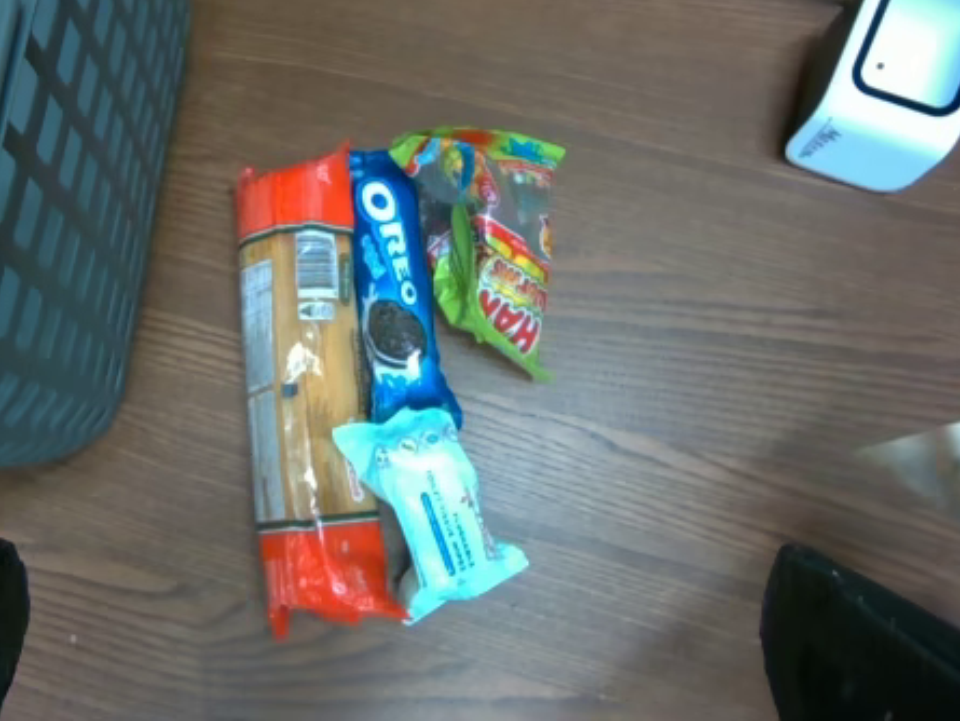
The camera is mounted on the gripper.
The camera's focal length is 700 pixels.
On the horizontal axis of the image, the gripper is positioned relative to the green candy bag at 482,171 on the left.
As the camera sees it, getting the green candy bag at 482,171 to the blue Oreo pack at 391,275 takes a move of 5.5 cm to the left, 6.2 cm down and 1.9 cm forward.
